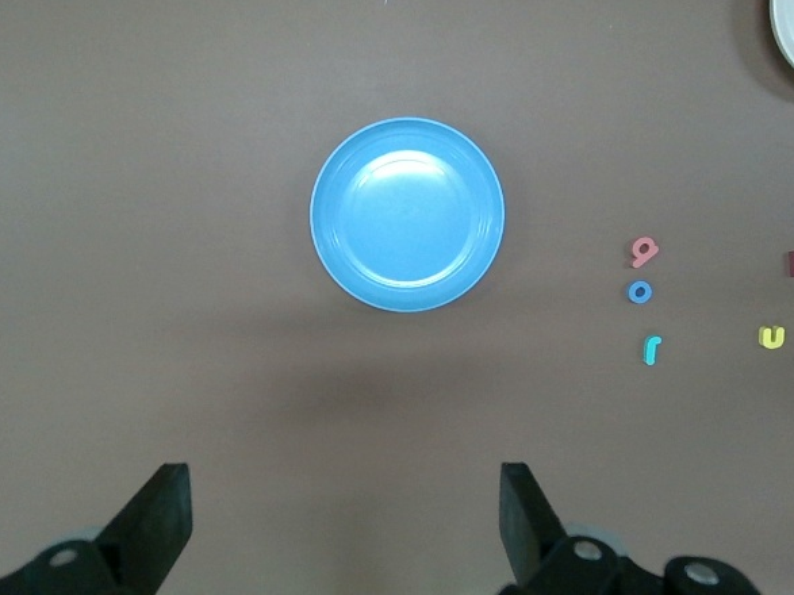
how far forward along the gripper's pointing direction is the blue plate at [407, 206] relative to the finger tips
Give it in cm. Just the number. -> 39.8
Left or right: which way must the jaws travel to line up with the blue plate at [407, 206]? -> right
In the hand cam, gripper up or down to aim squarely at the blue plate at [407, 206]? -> up
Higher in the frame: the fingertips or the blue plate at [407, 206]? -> the blue plate at [407, 206]
